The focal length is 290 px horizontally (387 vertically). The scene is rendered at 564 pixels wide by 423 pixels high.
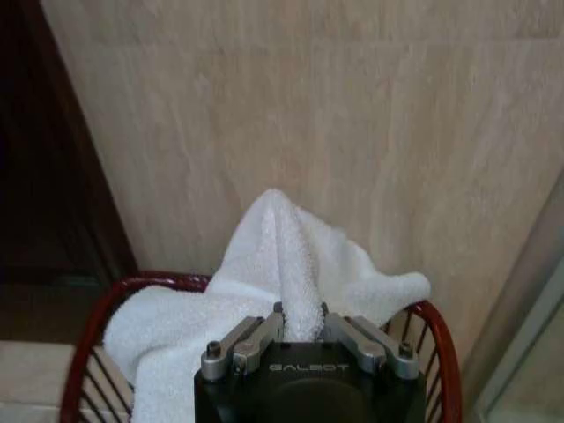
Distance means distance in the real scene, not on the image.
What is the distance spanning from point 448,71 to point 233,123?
19.2 centimetres

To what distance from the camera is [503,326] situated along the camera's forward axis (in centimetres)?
34.7

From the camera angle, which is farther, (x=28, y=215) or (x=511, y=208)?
(x=28, y=215)

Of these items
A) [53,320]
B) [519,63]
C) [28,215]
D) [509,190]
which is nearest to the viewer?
[519,63]

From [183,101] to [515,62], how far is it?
0.287m

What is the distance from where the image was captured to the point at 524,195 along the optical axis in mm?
283

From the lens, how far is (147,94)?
10.52 inches

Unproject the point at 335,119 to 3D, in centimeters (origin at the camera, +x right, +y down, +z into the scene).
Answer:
(4.5, -6.6, 26.3)

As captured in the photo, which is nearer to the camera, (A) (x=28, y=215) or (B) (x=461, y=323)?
(B) (x=461, y=323)

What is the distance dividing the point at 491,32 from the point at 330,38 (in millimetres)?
126

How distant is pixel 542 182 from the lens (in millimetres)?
276

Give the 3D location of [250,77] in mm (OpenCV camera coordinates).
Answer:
(-32, -91, 252)

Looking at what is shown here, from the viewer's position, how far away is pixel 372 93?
9.84 inches

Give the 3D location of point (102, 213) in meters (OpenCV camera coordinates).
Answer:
(-0.219, -0.001, 0.334)

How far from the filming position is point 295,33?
0.233 m

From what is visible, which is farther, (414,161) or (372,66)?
(414,161)

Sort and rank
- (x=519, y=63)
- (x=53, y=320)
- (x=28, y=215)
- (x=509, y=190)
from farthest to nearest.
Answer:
(x=53, y=320) > (x=28, y=215) > (x=509, y=190) > (x=519, y=63)

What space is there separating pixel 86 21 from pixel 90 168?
0.383ft

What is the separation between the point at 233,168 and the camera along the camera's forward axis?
0.967 feet

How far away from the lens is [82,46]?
9.96 inches

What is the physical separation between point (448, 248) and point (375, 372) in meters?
0.241

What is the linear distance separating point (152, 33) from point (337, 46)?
0.159m

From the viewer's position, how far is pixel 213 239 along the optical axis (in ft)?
1.136
